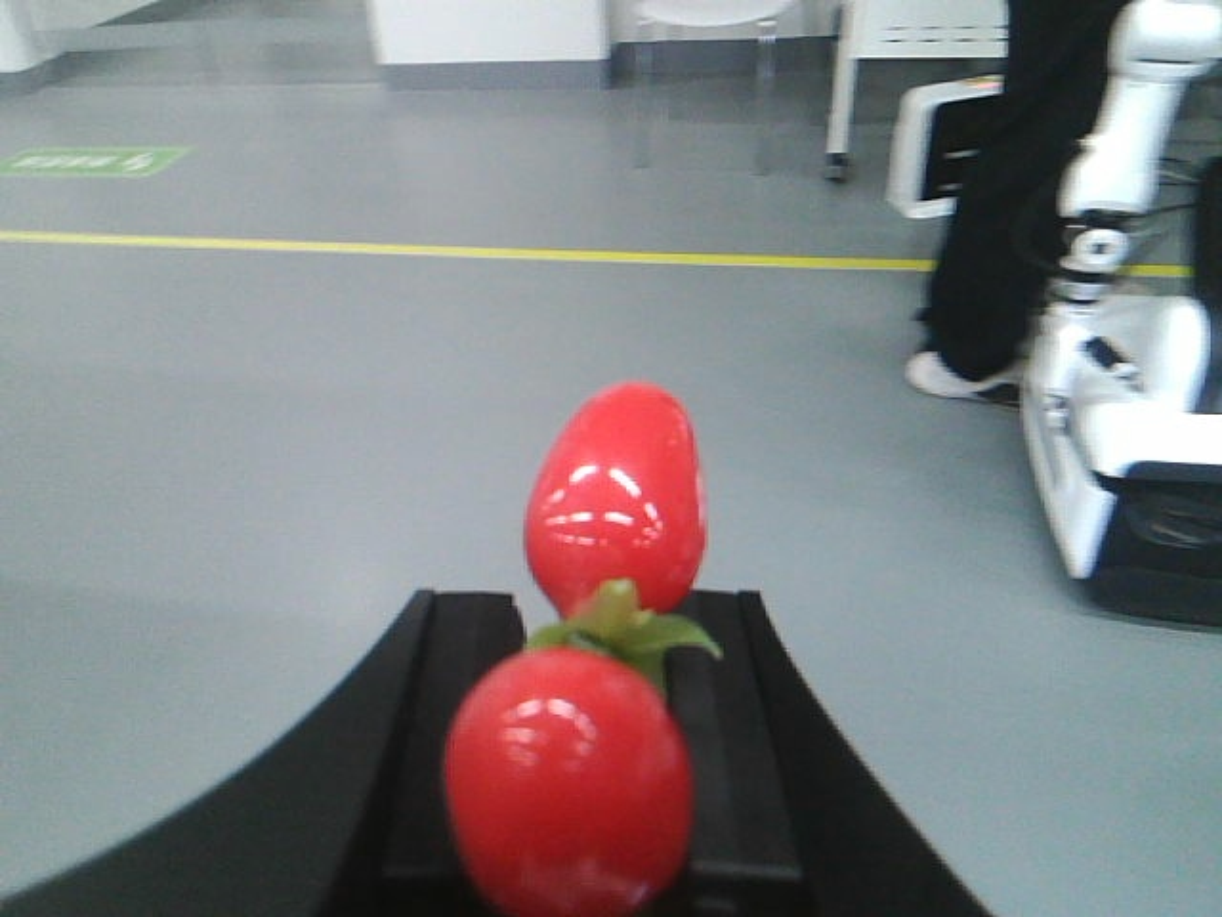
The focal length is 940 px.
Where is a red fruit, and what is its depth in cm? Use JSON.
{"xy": [566, 753], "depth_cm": 7.8}
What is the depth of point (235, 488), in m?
1.831
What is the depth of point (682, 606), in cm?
11.0
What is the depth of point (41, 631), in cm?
156.1
